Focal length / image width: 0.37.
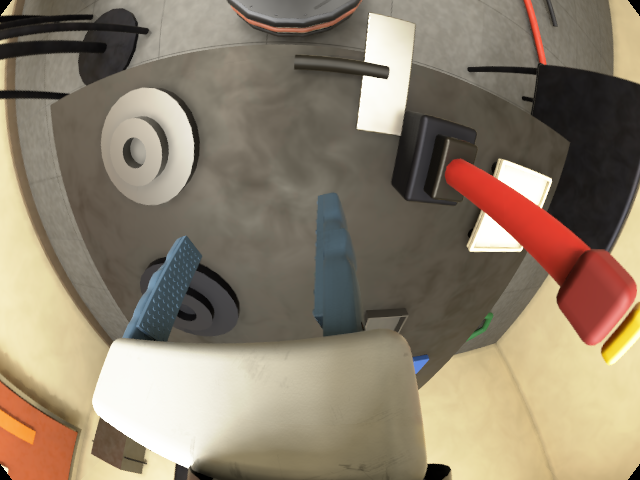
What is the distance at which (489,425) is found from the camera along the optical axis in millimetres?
1494

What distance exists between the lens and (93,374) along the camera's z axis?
1.387 meters

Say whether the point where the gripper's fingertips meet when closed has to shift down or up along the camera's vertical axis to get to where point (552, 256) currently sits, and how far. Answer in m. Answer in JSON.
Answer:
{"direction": "down", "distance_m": 0.025}

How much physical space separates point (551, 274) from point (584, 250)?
24 millimetres

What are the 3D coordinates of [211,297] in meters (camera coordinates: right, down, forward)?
(-0.165, 0.087, 0.324)

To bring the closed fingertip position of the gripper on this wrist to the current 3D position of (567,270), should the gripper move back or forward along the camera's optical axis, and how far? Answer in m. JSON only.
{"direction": "back", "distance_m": 0.067}

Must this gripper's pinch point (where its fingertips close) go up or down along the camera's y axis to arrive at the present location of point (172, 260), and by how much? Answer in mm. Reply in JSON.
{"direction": "down", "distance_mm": 30}

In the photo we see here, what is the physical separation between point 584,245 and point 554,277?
0.081 ft

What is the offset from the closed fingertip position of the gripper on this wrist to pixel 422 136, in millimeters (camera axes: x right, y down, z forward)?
(92, -77, 49)

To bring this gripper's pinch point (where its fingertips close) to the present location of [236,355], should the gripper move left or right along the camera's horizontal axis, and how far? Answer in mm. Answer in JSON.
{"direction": "left", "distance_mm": 24}

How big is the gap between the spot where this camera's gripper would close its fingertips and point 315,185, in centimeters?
13.0

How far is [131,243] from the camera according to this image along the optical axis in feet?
0.910

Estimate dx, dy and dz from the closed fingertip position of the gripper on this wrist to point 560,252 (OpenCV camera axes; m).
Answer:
(0.119, 0.023, -0.062)

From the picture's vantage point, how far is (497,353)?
2.284 m

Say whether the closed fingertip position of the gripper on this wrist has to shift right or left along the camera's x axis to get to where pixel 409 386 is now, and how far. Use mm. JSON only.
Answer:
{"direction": "right", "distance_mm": 18}

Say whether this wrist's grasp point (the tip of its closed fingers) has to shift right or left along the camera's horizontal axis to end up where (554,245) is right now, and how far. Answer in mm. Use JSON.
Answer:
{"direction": "right", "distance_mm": 119}

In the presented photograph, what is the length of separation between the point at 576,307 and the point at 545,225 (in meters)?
0.049

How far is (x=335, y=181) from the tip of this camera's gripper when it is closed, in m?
0.132

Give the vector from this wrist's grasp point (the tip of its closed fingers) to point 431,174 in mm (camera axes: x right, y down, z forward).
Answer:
(102, -44, 59)

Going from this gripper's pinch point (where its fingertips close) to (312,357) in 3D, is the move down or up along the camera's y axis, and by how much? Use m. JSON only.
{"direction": "down", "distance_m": 0.045}
